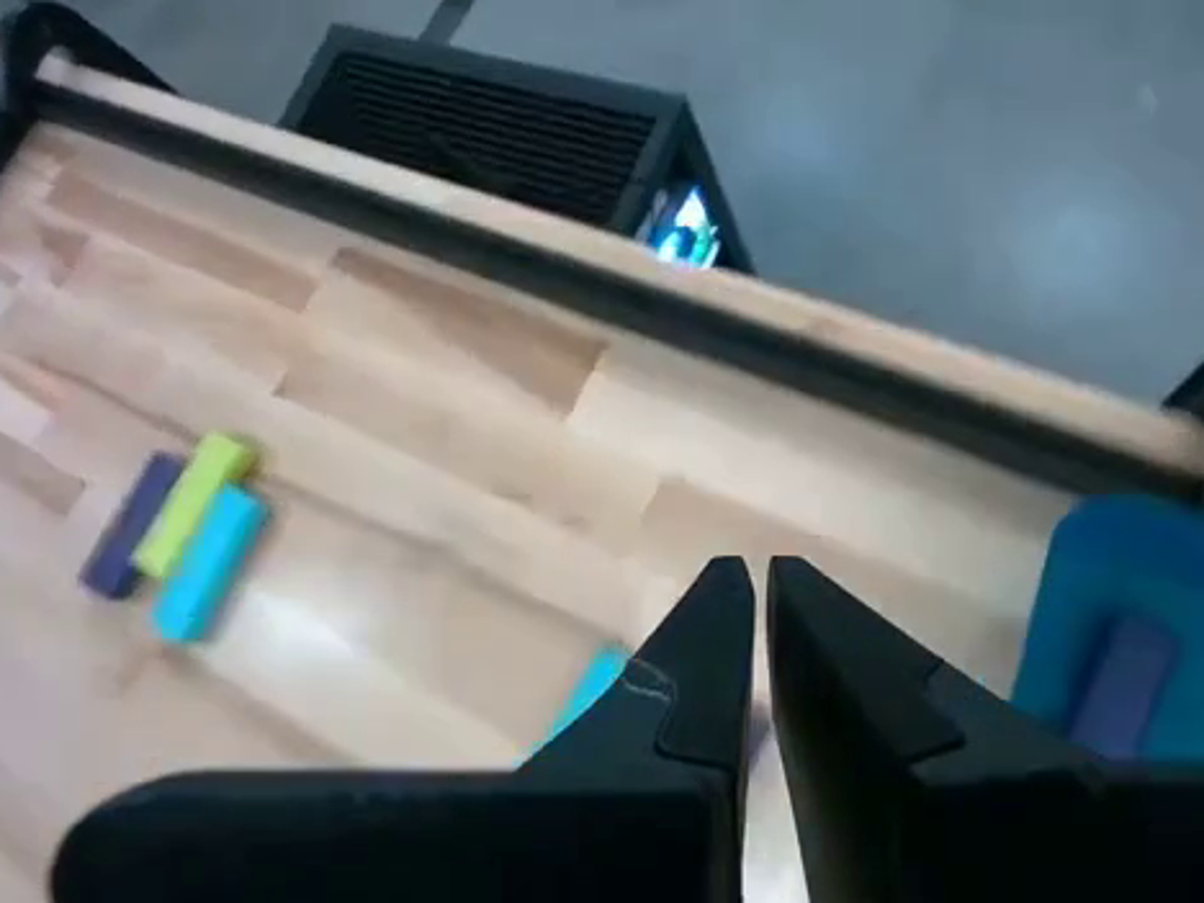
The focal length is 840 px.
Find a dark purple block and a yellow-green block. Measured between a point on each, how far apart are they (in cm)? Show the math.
Dark purple block: pixel (111, 577), depth ≈ 41.5 cm
Yellow-green block: pixel (219, 464), depth ≈ 41.7 cm
Gap across the image ≈ 7.9 cm
Depth gap = 41.7 - 41.5 = 0.2 cm
Distance = √(gap across the image² + depth gap²) = √(7.9² + 0.2²) = 7.9 cm
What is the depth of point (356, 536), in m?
0.402
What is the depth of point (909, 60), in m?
1.359
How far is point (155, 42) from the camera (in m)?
1.866
